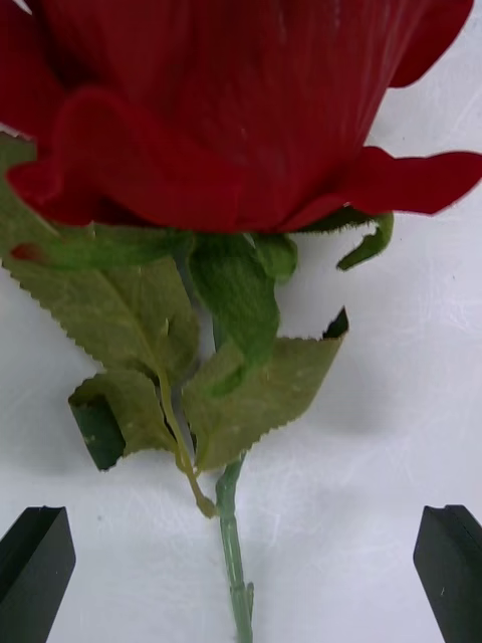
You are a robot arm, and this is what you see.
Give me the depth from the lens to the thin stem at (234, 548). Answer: Approximately 13.2 cm.
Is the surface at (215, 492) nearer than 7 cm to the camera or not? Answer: No.
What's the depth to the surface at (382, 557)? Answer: Approximately 14.3 cm.
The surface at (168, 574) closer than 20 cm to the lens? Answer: Yes.
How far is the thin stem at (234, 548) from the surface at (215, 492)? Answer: Approximately 2.2 cm.
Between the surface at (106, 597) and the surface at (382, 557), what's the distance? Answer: Approximately 9.9 cm.
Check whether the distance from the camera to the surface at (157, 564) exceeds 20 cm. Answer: No.
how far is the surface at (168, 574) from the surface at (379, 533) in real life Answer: Approximately 7.5 cm.
